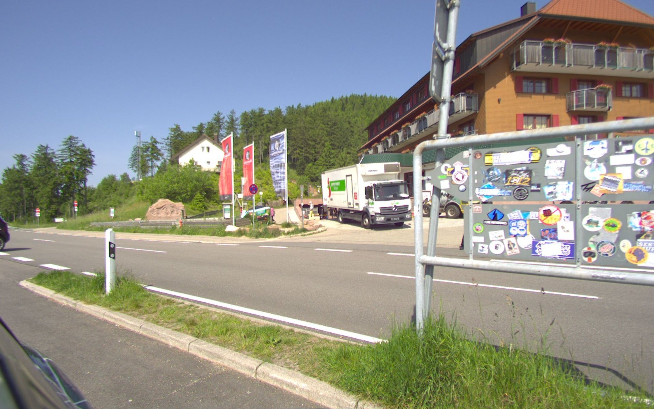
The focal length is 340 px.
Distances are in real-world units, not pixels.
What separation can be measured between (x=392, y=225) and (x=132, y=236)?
61.1ft

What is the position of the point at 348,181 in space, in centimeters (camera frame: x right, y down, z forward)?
(165, -131, 2087)

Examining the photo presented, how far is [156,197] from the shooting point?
42933mm

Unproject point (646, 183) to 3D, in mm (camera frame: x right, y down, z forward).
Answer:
(1667, -98, 1745)

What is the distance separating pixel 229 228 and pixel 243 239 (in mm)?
2191

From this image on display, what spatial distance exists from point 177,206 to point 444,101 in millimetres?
37319

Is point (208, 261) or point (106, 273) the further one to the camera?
point (208, 261)

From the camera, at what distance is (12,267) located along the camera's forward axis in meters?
9.67

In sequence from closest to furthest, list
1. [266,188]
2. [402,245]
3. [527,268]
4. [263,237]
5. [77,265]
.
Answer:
[527,268]
[77,265]
[402,245]
[263,237]
[266,188]

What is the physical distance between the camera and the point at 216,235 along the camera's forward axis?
2012 centimetres

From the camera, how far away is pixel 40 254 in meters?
13.2

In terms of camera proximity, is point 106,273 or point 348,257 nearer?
point 106,273

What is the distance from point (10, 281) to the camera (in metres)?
7.52

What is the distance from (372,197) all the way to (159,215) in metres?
25.1

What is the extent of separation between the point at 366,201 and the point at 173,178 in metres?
31.3

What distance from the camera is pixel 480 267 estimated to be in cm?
828

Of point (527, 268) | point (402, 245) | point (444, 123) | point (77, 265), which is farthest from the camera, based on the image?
point (402, 245)

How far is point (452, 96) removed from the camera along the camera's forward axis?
2.35m

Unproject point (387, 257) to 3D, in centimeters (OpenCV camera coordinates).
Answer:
(201, 161, 1039)

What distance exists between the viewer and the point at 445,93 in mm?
2244

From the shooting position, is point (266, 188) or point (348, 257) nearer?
point (348, 257)

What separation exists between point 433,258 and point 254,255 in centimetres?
576

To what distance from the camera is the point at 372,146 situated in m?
55.7
